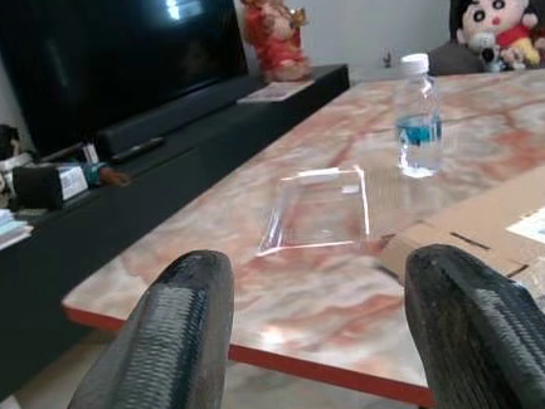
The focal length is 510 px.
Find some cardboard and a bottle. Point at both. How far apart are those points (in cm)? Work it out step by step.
Cardboard: at (475, 223), depth ≈ 45.3 cm
Bottle: at (419, 131), depth ≈ 57.5 cm
Offset in the image plane ≈ 10.5 cm
Depth offset = 57.5 − 45.3 = 12.2 cm
Distance = √(offset in the image plane² + depth offset²) = √(10.5² + 12.2²) = 16.1 cm
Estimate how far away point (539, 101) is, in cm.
80.2
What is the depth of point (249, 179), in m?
0.707
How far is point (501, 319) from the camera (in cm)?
6.7
